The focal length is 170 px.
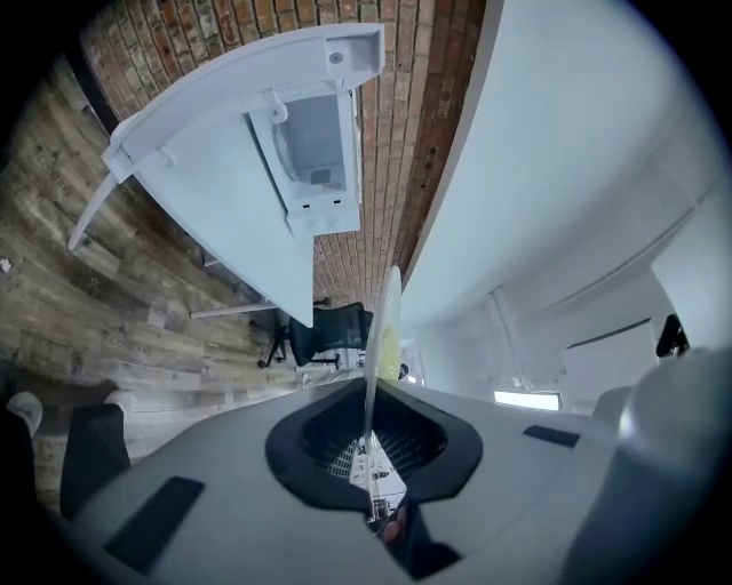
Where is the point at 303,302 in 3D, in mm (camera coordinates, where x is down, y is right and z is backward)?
(34, -243, -670)

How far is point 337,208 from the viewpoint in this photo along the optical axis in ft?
1.734

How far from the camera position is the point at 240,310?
2.434ft

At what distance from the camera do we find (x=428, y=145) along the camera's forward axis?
1.961 feet

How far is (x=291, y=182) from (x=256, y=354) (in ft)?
4.691

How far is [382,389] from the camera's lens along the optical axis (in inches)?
3.55

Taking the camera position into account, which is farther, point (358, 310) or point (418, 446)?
point (358, 310)

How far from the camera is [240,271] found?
0.997ft

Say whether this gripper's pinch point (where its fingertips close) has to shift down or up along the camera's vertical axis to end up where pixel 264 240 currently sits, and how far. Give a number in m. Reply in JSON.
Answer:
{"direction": "up", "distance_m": 0.193}

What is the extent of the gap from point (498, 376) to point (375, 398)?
9.968 ft

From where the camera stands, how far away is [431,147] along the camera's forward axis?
60.8 centimetres

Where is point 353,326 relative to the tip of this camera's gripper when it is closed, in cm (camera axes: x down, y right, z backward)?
(28.4, -11.7, -166.3)

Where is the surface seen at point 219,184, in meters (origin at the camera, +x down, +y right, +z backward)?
(-0.198, -0.263, -0.227)

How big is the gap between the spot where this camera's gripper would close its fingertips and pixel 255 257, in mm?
387

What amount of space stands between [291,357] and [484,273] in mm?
2369

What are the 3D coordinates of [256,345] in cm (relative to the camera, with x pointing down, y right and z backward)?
(46.2, -95.6, -136.4)

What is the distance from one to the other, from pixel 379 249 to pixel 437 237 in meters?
0.436

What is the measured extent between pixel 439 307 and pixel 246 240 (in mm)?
2454

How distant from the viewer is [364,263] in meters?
1.412

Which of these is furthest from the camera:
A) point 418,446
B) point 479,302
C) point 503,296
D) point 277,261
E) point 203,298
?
point 479,302

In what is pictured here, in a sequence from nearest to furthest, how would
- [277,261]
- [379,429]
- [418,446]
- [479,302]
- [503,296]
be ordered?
[418,446]
[379,429]
[277,261]
[503,296]
[479,302]

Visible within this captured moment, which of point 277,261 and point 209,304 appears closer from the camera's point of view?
point 277,261

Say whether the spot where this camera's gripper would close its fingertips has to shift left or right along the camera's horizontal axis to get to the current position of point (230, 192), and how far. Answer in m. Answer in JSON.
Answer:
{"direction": "left", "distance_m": 0.272}

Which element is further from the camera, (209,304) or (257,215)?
(209,304)

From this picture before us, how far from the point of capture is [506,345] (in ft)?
5.987

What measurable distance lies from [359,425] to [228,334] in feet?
4.496

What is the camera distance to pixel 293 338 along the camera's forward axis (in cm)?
132.8
